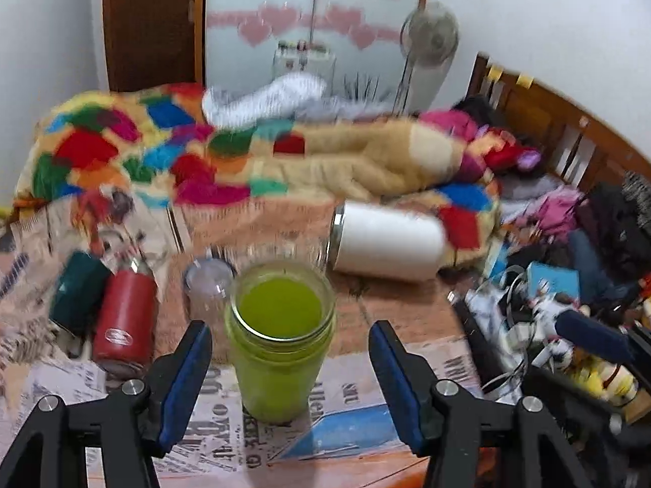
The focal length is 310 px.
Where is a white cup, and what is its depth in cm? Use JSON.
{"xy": [387, 240], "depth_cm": 33.8}
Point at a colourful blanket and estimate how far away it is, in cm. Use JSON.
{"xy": [240, 150], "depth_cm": 75.9}
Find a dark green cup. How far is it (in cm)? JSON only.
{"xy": [79, 291], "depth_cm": 27.9}
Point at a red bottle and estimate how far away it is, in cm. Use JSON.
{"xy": [125, 316], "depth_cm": 26.8}
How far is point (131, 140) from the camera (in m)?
0.731
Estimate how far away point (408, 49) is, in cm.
139.3
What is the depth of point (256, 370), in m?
0.160
